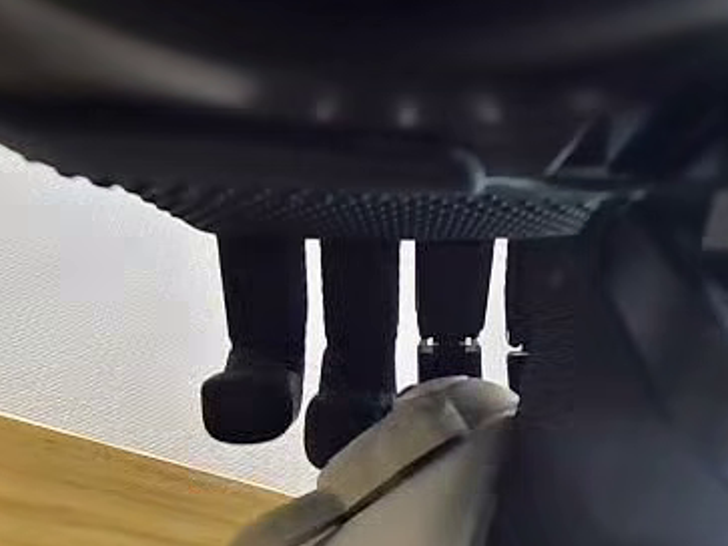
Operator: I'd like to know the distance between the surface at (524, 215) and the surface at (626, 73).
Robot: Roughly 0.7 inches
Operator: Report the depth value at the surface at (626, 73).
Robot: Roughly 1.9 inches
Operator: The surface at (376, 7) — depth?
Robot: Roughly 1.9 inches
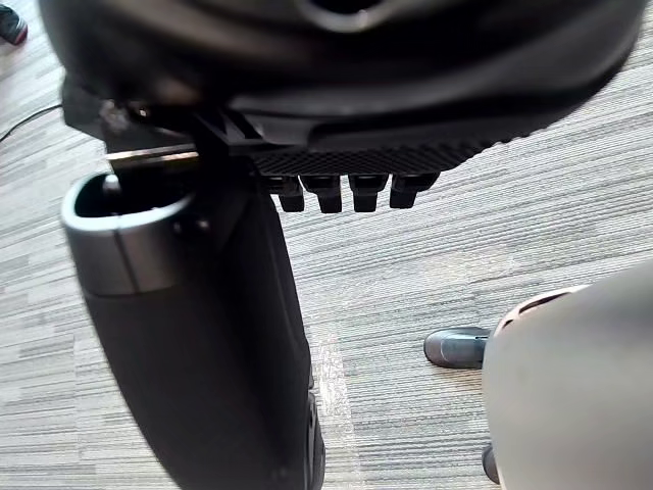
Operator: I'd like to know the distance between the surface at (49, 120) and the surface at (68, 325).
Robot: Roughly 25.0 inches
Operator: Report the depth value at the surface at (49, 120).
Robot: Roughly 36.7 inches
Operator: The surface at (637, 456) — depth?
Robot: Roughly 4.2 inches
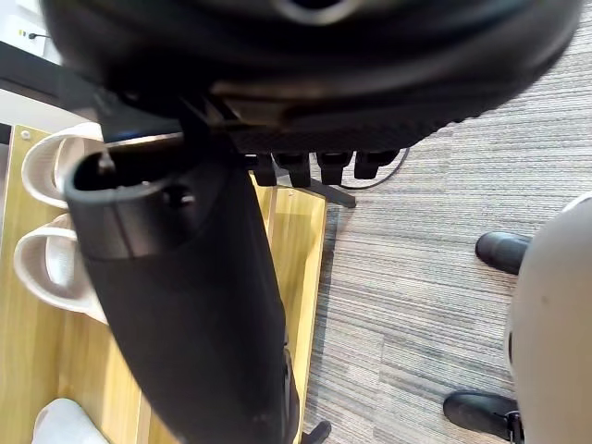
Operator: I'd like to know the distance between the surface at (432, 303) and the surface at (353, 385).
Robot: Roughly 10.2 inches
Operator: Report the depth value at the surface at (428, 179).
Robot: Roughly 22.8 inches
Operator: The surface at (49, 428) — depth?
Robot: Roughly 12.4 inches
